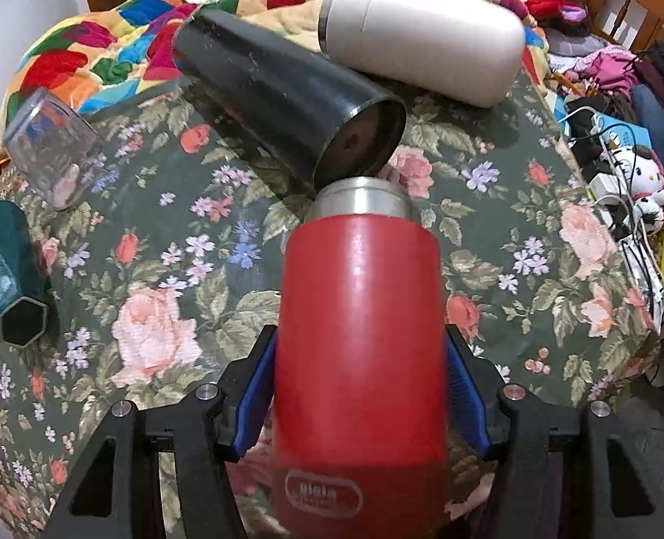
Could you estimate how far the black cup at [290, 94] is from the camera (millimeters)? About 121 mm.
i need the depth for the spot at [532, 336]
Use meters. About 0.13 m.
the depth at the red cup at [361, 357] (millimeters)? About 81 mm.
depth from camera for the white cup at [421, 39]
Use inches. About 6 in.
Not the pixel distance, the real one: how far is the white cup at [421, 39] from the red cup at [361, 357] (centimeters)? About 19 cm.
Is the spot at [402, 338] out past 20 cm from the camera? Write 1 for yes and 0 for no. 0
